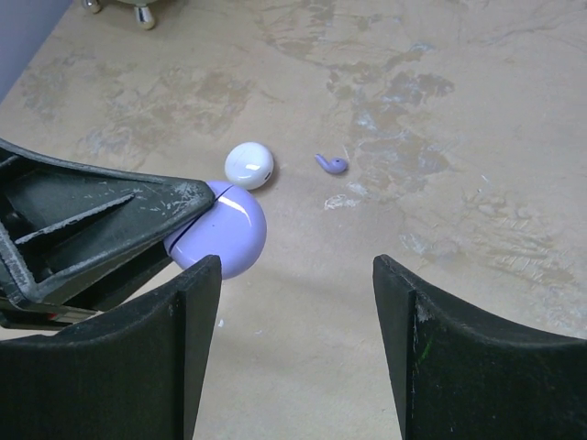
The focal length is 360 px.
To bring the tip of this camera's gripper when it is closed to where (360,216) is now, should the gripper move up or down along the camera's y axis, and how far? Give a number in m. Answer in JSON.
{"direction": "up", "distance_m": 0.023}

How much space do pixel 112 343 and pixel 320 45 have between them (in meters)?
0.413

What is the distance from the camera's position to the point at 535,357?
4.7 centimetres

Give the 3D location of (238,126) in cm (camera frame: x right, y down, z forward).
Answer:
(-6.7, -10.9, 39.5)

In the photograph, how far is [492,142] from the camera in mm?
316

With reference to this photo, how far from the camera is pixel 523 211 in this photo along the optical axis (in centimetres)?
29.0

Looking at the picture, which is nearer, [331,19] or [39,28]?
[331,19]

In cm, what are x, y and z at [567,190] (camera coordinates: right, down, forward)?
(21.6, -2.8, 28.7)

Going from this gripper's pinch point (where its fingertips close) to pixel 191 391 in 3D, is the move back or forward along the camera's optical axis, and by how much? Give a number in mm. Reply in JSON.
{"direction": "back", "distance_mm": 41}

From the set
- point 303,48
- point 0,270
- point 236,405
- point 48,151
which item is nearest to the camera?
point 0,270

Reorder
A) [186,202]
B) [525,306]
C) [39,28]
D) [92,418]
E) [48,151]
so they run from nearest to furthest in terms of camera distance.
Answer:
1. [92,418]
2. [186,202]
3. [525,306]
4. [48,151]
5. [39,28]

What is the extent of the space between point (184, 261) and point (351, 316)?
17.1 cm

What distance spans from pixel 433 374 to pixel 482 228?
24.3cm

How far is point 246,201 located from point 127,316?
0.097m

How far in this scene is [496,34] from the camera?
353 mm

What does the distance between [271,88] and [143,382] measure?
0.375 meters

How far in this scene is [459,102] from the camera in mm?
338

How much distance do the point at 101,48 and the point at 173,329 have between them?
56.2 cm

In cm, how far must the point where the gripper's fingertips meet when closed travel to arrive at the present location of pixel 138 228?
7.2

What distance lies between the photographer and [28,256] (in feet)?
0.463

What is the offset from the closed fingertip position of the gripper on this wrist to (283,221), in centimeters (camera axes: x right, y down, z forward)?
(-1.4, -1.9, 19.2)

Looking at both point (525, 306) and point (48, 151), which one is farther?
point (48, 151)

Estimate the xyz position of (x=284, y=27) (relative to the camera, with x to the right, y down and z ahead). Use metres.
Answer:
(-0.018, -0.237, 0.430)

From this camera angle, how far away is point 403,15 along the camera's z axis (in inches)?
15.38

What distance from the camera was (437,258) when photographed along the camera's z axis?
0.295 meters

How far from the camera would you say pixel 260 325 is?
0.313 metres

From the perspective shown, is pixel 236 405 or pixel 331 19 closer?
pixel 236 405
